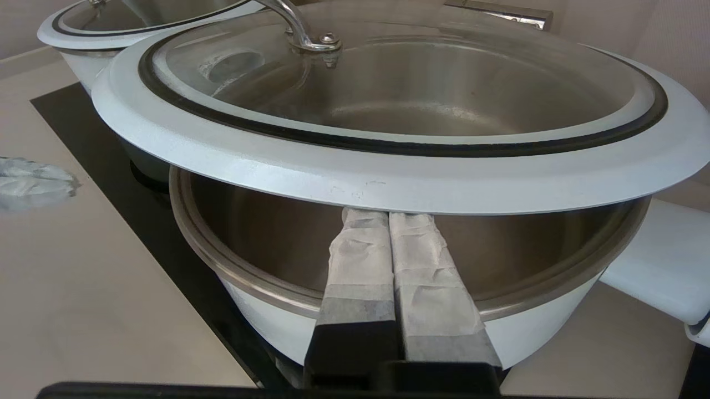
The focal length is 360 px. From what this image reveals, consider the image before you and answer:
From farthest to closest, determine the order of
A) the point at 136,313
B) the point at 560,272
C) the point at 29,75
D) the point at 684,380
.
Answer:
the point at 29,75, the point at 136,313, the point at 684,380, the point at 560,272

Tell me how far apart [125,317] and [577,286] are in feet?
1.072

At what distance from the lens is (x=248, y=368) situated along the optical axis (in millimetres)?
260

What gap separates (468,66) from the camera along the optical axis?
0.926ft

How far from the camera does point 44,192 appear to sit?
19.9cm

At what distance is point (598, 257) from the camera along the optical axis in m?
0.168

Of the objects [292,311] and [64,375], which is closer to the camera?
[292,311]

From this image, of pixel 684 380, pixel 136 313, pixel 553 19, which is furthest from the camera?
pixel 553 19

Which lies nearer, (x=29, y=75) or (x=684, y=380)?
(x=684, y=380)

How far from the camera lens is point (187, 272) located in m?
0.327

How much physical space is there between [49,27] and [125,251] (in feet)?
1.136

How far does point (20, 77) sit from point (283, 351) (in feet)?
2.754

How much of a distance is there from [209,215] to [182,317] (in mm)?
112

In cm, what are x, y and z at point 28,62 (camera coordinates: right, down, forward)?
(-67.0, -28.2, 72.4)

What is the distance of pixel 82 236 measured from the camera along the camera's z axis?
37.2 cm

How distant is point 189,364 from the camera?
262mm

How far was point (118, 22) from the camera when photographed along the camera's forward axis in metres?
0.526

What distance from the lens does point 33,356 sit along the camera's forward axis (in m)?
0.275

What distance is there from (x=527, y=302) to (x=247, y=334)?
0.211 meters

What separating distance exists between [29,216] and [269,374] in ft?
1.159

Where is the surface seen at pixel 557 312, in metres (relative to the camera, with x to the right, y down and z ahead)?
(0.099, 0.055, 0.175)

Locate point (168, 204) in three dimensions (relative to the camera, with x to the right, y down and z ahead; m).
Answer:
(-0.209, 0.004, 0.395)
